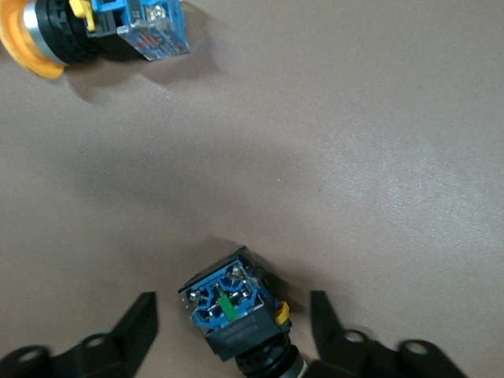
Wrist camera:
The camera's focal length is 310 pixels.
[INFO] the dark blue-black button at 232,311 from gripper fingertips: 3 centimetres.
